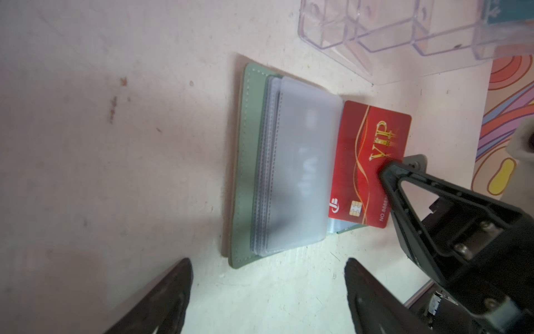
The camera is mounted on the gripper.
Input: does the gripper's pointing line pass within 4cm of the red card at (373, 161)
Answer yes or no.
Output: No.
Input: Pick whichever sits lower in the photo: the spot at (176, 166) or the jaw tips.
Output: The jaw tips are lower in the photo.
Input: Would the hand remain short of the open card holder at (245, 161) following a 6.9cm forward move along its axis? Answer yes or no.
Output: No.
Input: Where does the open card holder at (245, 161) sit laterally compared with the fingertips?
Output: 1.2cm to the left or so.
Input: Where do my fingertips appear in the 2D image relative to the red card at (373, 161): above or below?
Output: The fingertips appear below the red card at (373, 161) in the 2D image.
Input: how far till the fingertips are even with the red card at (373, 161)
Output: 7.2cm along the approach axis.
